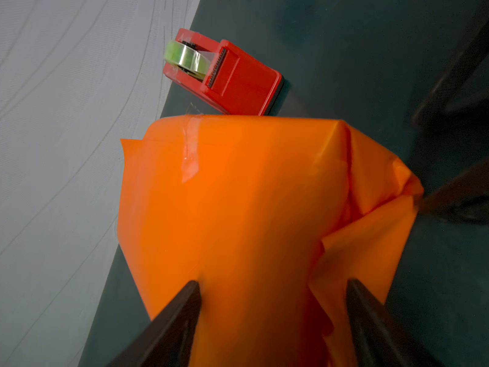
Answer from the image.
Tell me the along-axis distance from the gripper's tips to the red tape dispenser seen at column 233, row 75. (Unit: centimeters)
13.4cm
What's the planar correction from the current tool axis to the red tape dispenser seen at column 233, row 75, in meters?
0.032m left / 0.083m up
